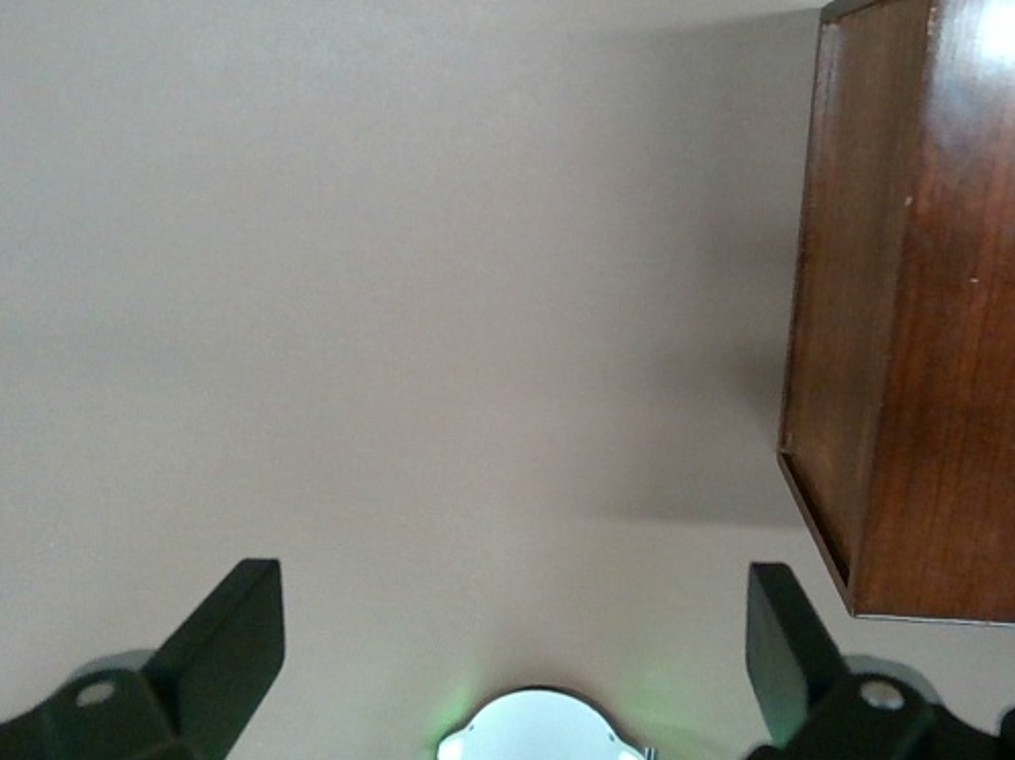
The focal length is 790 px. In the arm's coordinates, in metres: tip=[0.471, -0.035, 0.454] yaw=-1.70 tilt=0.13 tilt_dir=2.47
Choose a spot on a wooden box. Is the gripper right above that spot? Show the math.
Wooden box: at (995, 438)
Spot straight below the gripper: (590, 266)
Error right in the image ≈ 0.216 m
Error up in the image ≈ -0.061 m
Image right, in the arm's axes = (cos(yaw), sin(yaw)) = (cos(-1.70), sin(-1.70)) = (-0.129, -0.992)
Image up, in the arm's axes = (-sin(yaw), cos(yaw)) = (0.992, -0.129)
Move = error right * image right + error up * image up = 0.216 * (-0.129, -0.992) + (-0.061) * (0.992, -0.129) = (-0.088, -0.206) m
Target = tip + move = (0.471, -0.035) + (-0.088, -0.206) = (0.383, -0.241) m
Distance to move = sqrt((-0.088)^2 + (-0.206)^2) = 0.224 m
Lined up (within 0.02 m)? 0.224 >= 0.02, so no
